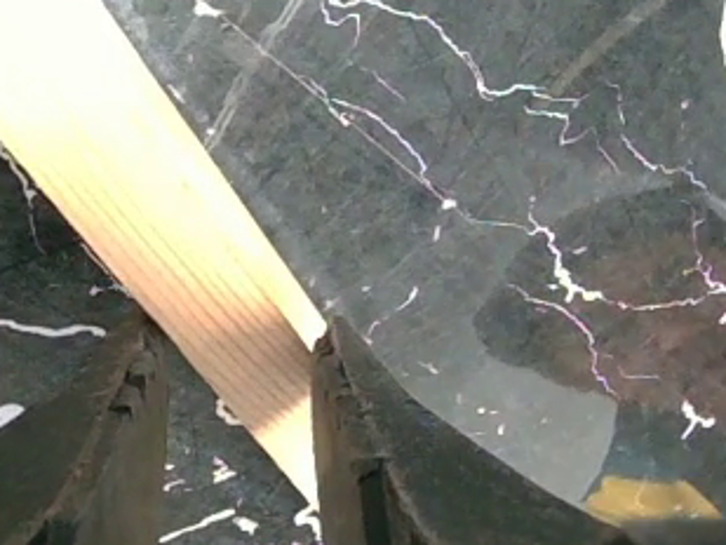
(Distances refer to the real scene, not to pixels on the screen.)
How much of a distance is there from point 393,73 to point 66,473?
9.2 cm

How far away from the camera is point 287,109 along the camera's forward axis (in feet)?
0.494

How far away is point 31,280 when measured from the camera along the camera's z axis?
143 millimetres

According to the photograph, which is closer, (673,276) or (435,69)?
(435,69)

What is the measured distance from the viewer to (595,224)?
199 mm

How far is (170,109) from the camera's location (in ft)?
0.458

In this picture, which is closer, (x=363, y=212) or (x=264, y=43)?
(x=264, y=43)

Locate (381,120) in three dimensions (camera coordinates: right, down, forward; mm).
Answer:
(3, -24, 161)

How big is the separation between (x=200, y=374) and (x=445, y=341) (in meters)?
0.054

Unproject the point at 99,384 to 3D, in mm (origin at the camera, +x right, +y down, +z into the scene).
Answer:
(-29, 12, 110)

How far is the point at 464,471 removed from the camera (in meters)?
0.090

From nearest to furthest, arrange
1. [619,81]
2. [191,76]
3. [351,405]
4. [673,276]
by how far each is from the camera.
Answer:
1. [351,405]
2. [191,76]
3. [619,81]
4. [673,276]

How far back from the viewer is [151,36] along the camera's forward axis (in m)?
0.134

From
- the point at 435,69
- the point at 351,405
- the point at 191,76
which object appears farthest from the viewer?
the point at 435,69

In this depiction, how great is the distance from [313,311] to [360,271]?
0.011 meters

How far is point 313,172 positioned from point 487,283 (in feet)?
0.157

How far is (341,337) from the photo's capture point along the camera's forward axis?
13.3 centimetres

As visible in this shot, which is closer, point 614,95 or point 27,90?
point 27,90

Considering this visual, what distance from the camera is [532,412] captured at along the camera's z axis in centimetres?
21.7

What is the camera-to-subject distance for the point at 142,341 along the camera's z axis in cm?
12.7

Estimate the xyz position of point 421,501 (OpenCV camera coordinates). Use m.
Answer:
(0.004, 0.018, 0.082)

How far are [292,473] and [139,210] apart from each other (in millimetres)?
62
